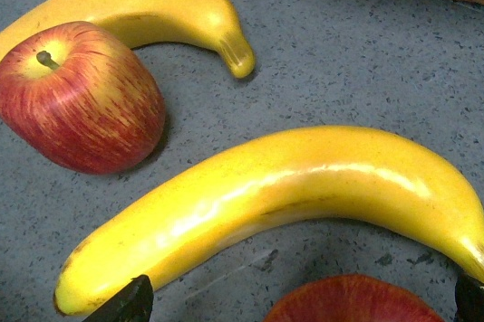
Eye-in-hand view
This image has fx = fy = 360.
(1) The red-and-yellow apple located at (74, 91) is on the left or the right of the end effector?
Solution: Left, judging by the image.
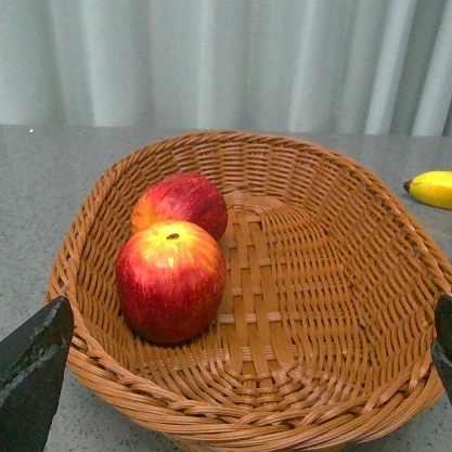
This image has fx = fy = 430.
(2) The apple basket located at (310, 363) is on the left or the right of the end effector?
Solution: Right, judging by the image.
